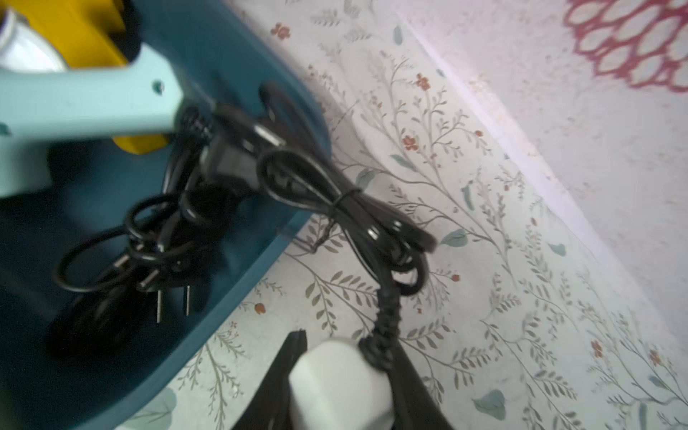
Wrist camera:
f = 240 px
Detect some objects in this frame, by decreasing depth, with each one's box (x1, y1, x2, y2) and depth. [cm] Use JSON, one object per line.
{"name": "yellow plastic object", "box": [0, 0, 167, 154], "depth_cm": 13.2}
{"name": "black power cord", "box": [46, 111, 245, 356], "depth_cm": 11.8}

